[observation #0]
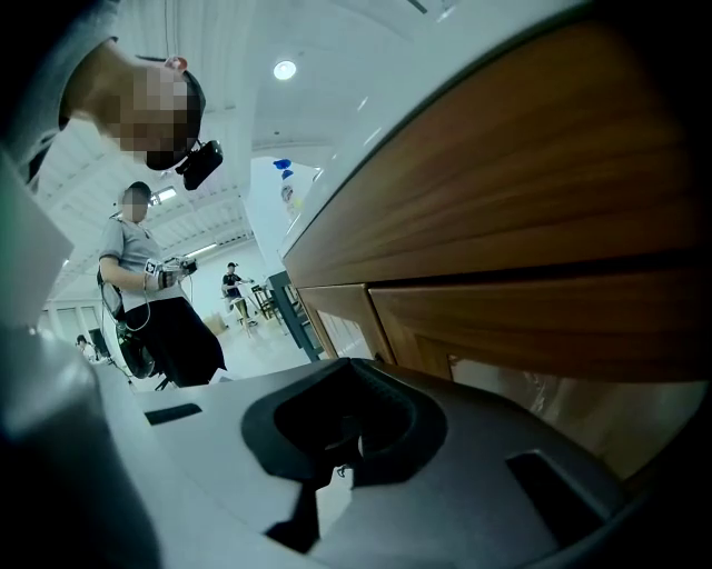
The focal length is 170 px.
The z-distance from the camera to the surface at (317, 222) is 15.8 cm.
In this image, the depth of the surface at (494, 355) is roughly 6.9 cm.
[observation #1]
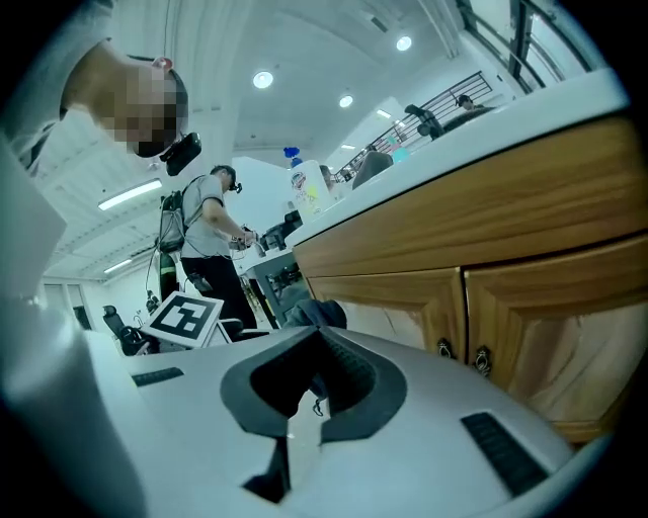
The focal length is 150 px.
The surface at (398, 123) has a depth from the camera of 398.6 cm.
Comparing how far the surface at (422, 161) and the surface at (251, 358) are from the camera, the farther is the surface at (422, 161).
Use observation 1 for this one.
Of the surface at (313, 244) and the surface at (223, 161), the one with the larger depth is the surface at (223, 161).
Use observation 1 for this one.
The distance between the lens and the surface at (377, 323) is 21.2 cm.
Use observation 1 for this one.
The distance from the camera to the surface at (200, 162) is 205.2 cm.
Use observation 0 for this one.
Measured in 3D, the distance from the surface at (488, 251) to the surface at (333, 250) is 12.5 cm.
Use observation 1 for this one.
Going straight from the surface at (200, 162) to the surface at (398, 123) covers 587.9 cm.
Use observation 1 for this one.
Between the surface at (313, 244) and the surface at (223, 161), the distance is 295.1 cm.
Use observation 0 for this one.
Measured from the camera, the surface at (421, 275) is 8.7 cm away.
